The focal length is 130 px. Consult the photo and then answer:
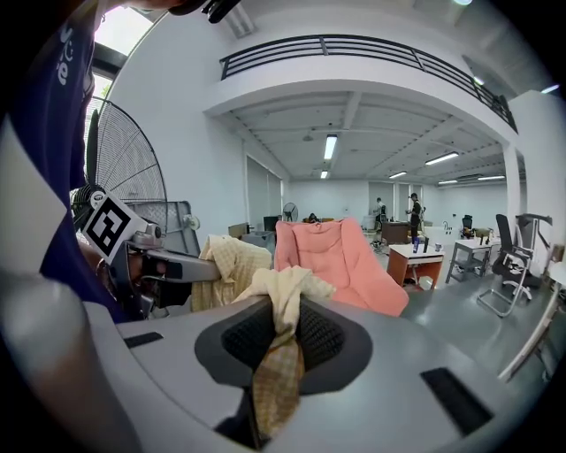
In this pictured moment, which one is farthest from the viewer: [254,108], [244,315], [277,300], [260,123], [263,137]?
[263,137]

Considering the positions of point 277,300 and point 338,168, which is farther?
point 338,168

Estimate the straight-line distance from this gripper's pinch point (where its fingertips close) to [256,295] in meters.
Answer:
0.018

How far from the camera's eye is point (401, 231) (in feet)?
11.269

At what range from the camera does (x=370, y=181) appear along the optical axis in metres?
4.517

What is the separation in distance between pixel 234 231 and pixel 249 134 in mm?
2082

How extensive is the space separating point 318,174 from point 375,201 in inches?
95.21

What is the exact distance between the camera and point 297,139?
9.451ft

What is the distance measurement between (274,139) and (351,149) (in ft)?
7.076

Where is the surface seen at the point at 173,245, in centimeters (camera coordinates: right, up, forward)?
(-102.4, -15.8, 101.1)

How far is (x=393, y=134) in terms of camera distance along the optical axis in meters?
1.942

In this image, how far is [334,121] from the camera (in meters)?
2.105

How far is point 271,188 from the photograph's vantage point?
14.203ft

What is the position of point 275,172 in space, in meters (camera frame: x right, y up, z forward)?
(-0.345, 1.908, 4.333)

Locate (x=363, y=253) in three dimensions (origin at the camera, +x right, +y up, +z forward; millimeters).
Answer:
(524, -169, 814)

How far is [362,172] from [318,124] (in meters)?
3.307

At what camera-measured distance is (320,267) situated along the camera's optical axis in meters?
0.933

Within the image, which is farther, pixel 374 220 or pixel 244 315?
pixel 374 220

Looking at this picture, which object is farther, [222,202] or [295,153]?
[295,153]

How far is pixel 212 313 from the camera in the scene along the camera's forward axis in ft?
0.216

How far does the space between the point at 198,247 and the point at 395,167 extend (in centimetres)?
599.5

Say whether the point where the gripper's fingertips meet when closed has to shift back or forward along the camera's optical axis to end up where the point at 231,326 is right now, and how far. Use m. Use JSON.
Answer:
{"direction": "back", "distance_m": 0.048}

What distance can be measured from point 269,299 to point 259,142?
3.599 meters

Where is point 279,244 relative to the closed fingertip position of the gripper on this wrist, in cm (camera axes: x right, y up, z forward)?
(-3.8, -5.9, 79.7)

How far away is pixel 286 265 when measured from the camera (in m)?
0.809

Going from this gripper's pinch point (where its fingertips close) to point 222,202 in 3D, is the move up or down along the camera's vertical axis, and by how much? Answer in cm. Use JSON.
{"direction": "up", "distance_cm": 46.9}

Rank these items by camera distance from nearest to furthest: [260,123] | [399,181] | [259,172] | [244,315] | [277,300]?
[244,315]
[277,300]
[260,123]
[259,172]
[399,181]
